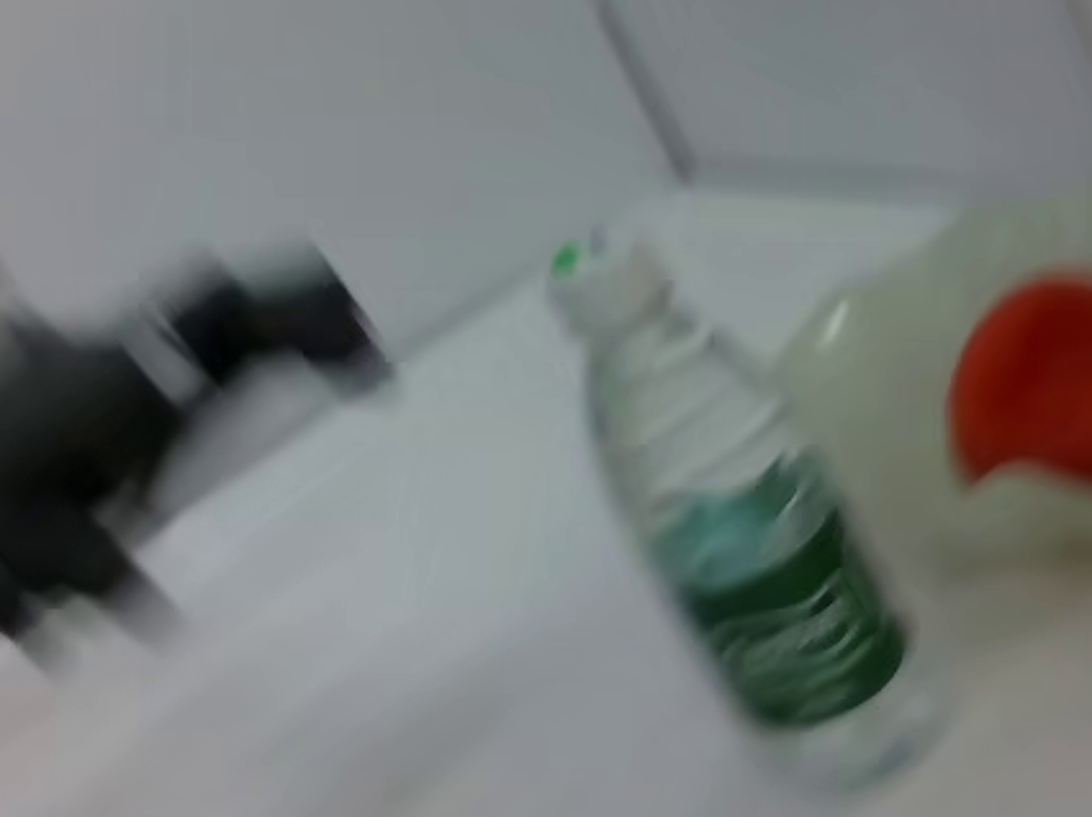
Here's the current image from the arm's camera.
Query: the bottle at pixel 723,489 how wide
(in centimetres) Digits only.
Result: 5.5
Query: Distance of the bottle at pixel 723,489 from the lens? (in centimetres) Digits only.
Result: 41.7
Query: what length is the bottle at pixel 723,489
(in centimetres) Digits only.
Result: 17.5
